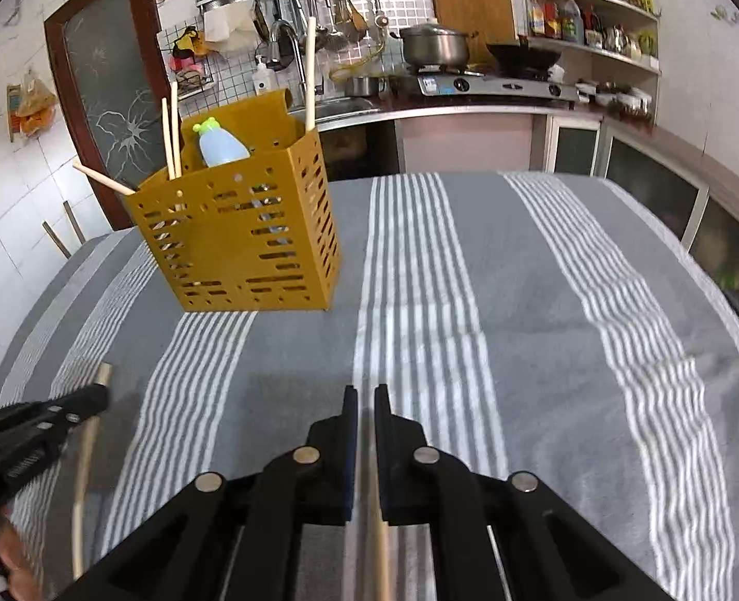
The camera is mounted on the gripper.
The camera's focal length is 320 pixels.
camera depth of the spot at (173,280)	24.7cm
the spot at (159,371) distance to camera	22.2cm
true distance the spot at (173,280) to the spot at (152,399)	10.7cm
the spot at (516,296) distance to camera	23.0cm
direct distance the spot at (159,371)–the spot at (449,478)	25.2cm
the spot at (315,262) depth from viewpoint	22.3cm
